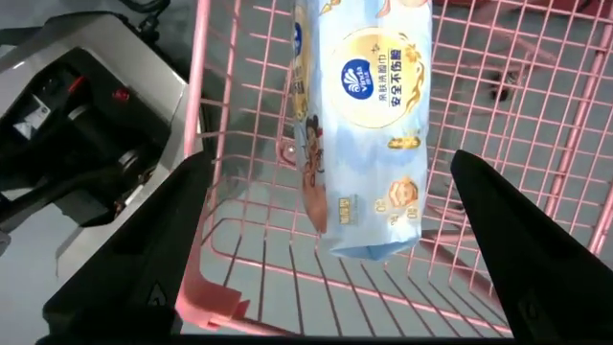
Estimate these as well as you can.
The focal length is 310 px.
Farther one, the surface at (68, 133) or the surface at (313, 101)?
surface at (68, 133)

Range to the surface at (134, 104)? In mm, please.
694

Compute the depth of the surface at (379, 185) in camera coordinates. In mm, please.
205

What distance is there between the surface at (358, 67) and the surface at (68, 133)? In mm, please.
806

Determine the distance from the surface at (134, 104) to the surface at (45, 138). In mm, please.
258

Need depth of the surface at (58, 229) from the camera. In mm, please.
941

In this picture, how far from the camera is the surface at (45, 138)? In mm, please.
747

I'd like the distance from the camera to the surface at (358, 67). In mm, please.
196

